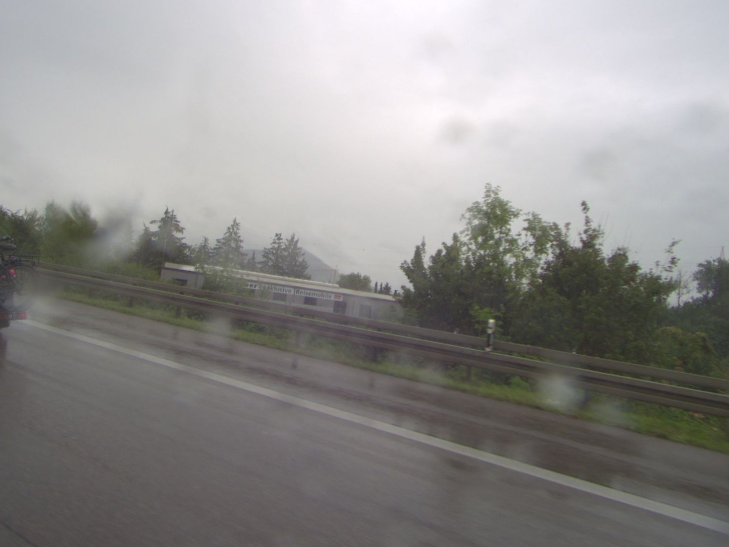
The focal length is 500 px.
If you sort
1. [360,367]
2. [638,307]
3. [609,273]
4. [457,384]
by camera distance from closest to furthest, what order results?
[457,384], [360,367], [638,307], [609,273]

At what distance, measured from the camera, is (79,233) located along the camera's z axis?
2898 cm

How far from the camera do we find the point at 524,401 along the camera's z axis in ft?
26.9

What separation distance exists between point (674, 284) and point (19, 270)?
16.4 meters

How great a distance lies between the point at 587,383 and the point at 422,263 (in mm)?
12605

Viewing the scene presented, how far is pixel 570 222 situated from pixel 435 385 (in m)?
9.50

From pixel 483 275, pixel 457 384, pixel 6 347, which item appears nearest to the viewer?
pixel 6 347

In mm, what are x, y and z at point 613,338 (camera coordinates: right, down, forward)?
(7539, 1905, 15458)

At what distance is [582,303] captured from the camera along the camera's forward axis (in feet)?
54.0

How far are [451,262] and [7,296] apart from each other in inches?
650

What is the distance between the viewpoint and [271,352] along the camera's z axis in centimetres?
994

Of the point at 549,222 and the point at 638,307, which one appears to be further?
the point at 549,222

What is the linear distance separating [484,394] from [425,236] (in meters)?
12.7

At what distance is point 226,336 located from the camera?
11170mm

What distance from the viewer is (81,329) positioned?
6.93 metres

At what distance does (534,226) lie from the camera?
53.0 feet

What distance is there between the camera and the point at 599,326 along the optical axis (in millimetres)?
14394

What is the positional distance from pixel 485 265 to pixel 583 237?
11.1 feet

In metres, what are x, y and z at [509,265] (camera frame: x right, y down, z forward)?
(4.57, -0.22, 15.94)

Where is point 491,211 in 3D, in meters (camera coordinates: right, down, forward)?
(4.48, -2.11, 17.82)

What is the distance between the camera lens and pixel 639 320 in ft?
50.6

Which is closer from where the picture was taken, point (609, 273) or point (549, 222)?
point (609, 273)
